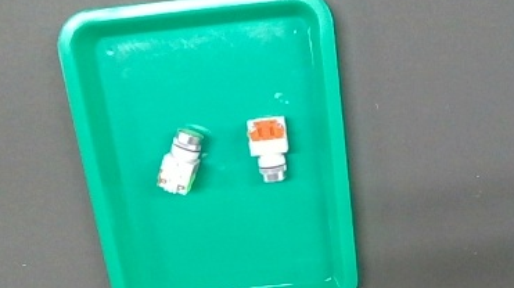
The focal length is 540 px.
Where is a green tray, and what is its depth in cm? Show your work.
Location: (244, 248)
Opposite edges: (86, 172), (343, 146)
Size in the image = √((343 − 86)² + (172 − 146)²) = 258 px
Actual size ≈ 26.1 cm
Depth = focal length × actual size / size in the image = 540 × 26.1 / 258 = 54.6 cm
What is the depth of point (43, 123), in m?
0.56
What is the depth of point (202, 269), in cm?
59.9
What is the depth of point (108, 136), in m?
0.55
